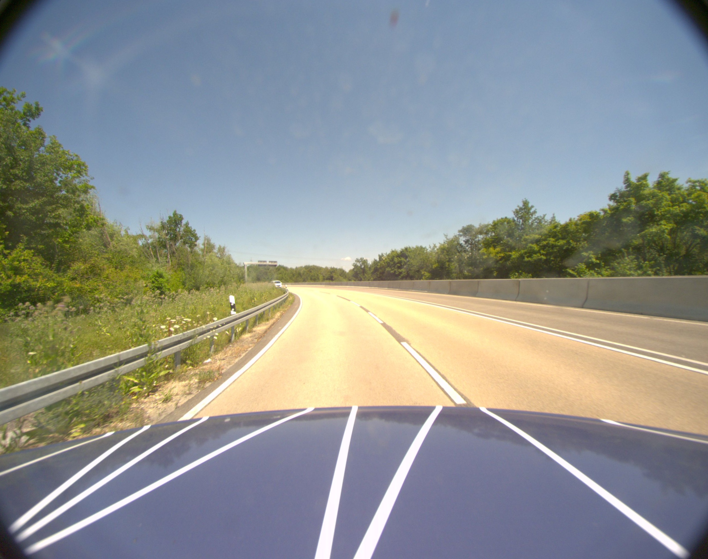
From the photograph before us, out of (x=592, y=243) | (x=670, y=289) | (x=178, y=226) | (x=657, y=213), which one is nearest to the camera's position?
(x=670, y=289)

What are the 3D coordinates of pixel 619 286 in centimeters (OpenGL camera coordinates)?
(916, -15, -864)

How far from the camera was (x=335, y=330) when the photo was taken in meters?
8.61

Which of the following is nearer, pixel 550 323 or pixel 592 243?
pixel 550 323

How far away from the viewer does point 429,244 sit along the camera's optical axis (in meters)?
49.0

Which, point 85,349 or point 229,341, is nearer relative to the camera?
point 85,349

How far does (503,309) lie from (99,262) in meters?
21.1

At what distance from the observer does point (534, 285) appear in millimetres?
12251

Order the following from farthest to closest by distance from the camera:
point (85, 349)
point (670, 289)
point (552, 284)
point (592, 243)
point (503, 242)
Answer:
1. point (503, 242)
2. point (592, 243)
3. point (552, 284)
4. point (670, 289)
5. point (85, 349)

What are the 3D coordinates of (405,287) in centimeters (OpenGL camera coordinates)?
(583, -63, -2888)

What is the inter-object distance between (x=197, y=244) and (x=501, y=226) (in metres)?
43.6

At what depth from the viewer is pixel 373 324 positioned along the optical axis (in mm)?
9165

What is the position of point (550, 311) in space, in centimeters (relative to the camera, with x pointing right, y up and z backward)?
(787, -115, -1001)

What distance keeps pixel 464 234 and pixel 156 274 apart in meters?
33.7

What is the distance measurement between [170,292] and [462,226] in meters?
33.7

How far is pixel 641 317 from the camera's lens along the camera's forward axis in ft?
25.5

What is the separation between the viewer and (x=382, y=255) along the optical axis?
193 feet

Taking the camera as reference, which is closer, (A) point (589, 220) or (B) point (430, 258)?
(A) point (589, 220)

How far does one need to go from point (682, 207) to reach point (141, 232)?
51.1 metres

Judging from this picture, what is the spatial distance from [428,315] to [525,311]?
3.91 m

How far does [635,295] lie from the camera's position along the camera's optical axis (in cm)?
813

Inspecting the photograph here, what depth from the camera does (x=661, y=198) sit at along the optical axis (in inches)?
562

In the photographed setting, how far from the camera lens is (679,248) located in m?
17.5
